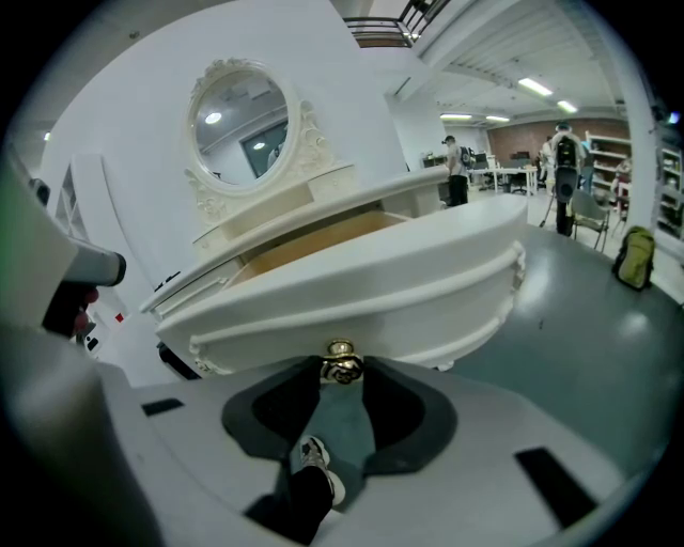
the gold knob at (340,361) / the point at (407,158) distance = 3819 millimetres
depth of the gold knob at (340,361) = 97 millimetres
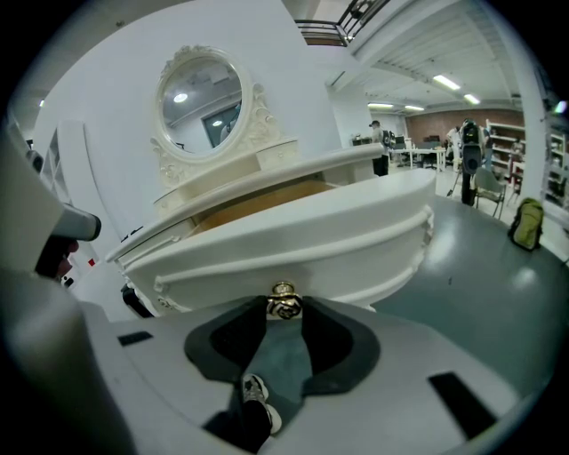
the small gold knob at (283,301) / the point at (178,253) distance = 100 millimetres
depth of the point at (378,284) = 107 millimetres
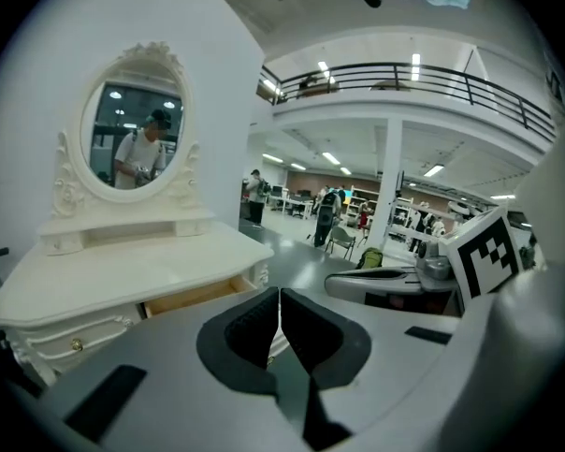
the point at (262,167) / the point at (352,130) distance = 2856 millimetres
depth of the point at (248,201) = 3821 millimetres
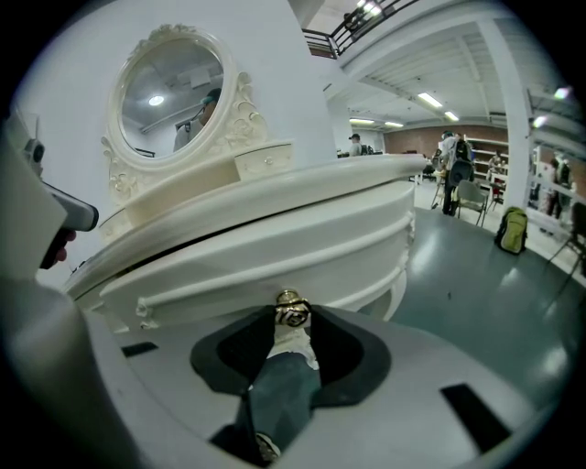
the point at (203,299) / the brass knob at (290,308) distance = 75 millimetres
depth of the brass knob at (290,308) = 96 millimetres
